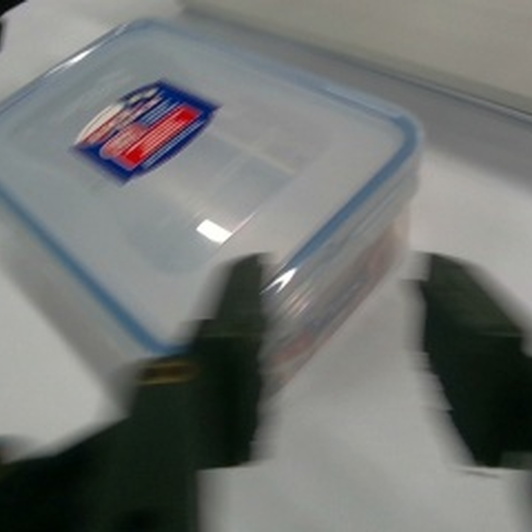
What's the actual width across the container seen at (x=178, y=158)?

4.9 in

Depth reading at the container seen at (x=178, y=158)?

7.2 in

